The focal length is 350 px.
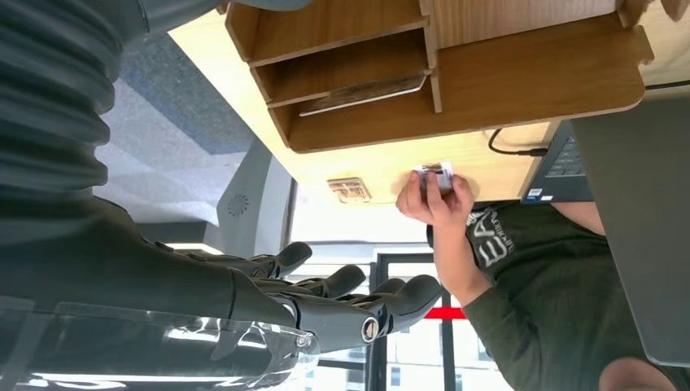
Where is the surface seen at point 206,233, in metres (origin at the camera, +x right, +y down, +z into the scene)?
(-1.180, 0.283, 2.997)

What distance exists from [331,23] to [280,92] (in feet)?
0.166

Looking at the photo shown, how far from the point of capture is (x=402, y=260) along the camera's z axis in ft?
11.526

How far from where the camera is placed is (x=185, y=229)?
10.027 ft

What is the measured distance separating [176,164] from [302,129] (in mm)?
2198

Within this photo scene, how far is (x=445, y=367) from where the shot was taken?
3.081 m

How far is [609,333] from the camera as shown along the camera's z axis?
663 mm

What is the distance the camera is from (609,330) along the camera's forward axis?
2.186 ft

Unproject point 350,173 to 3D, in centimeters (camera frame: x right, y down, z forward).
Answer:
(1.0, -4.2, 54.7)

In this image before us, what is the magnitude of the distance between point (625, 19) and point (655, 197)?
0.586 feet

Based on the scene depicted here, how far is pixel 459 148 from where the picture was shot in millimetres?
464

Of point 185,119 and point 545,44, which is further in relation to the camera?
point 185,119

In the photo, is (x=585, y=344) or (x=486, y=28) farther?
(x=585, y=344)

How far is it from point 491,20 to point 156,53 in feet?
4.835

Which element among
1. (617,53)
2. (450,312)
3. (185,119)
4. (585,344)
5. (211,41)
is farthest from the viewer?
(185,119)

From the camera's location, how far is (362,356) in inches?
126.39

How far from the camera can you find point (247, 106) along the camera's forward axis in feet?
1.331

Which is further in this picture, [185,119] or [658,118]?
[185,119]

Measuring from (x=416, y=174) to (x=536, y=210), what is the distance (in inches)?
18.98

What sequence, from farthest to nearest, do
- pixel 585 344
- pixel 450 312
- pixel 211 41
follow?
1. pixel 450 312
2. pixel 585 344
3. pixel 211 41

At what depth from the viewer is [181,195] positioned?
259.9cm

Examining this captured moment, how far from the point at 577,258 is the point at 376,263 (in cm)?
284.8

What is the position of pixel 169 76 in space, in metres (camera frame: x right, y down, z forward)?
(-0.728, -0.518, 1.453)
